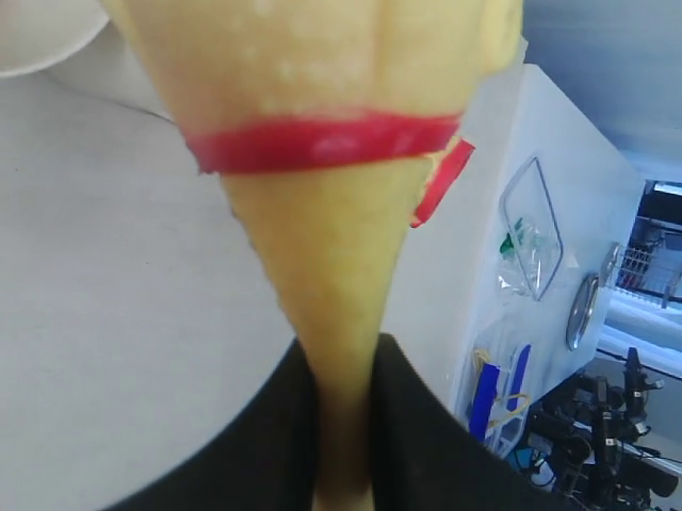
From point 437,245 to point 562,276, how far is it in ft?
2.264

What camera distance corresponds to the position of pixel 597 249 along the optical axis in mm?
1540

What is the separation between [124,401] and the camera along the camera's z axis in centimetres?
38.8

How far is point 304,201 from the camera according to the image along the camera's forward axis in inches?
2.92

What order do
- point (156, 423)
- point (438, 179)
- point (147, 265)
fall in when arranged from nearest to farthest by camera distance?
point (438, 179) → point (147, 265) → point (156, 423)

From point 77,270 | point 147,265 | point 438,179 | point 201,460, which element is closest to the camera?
point 201,460

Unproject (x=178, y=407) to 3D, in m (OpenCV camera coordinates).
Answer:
(-0.131, 0.143, 0.430)

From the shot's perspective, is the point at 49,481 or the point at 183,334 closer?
the point at 49,481

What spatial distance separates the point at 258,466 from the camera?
0.068m

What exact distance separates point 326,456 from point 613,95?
4.179 feet

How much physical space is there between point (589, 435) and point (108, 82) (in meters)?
1.721

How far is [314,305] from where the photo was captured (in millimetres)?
84

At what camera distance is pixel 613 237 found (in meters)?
1.679

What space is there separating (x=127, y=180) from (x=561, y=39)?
35.27 inches

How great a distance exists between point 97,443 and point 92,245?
148mm

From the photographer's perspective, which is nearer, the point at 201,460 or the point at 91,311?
the point at 201,460

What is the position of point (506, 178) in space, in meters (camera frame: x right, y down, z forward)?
(0.272, -0.087, 0.856)

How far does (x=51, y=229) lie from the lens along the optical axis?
1.045 feet

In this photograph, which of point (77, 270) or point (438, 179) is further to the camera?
point (77, 270)

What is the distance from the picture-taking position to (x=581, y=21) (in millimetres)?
907

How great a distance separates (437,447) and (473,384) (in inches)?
37.57

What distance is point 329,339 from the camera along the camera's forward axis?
0.287 ft

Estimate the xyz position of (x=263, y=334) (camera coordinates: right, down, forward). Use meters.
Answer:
(-0.071, 0.097, 0.491)
